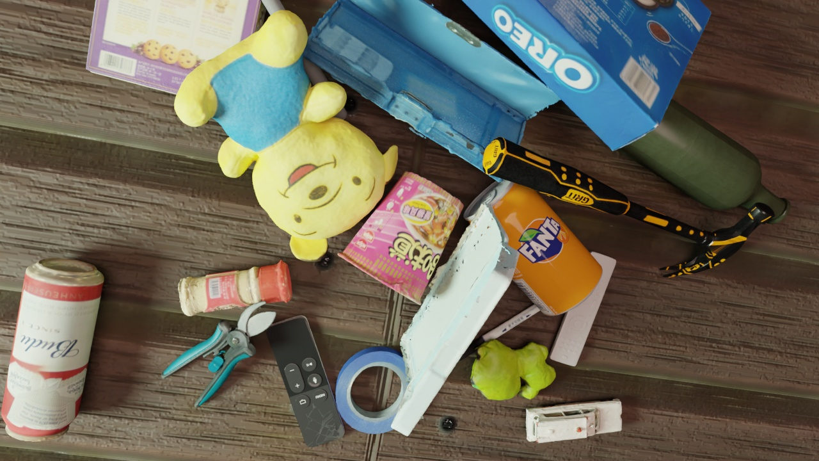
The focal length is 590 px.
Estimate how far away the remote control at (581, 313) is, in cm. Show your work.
Opposite edges: (603, 255), (561, 363)
Actual size parallel to the image plane: about 13.0 cm
Apparent size = sqrt((603 - 561)^2 + (363 - 255)^2) = 116 px
Distance = focal length * actual size / apparent size = 590 * 13.0 / 116 = 66.1 cm
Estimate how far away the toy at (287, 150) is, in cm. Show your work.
Opposite edges: (224, 50), (362, 218)
Actual size parallel to the image plane: about 20.4 cm
Apparent size = sqrt((362 - 224)^2 + (218 - 50)^2) = 217 px
Distance = focal length * actual size / apparent size = 590 * 20.4 / 217 = 55.5 cm
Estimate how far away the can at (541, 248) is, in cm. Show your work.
Opposite edges: (485, 188), (582, 301)
Actual size parallel to the image plane: about 15.4 cm
Apparent size = sqrt((582 - 485)^2 + (301 - 188)^2) = 149 px
Distance = focal length * actual size / apparent size = 590 * 15.4 / 149 = 61.0 cm
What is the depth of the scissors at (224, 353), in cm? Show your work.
Opposite edges: (162, 376), (275, 312)
Actual size parallel to the image plane: about 13.4 cm
Apparent size = sqrt((275 - 162)^2 + (376 - 312)^2) = 130 px
Distance = focal length * actual size / apparent size = 590 * 13.4 / 130 = 60.8 cm
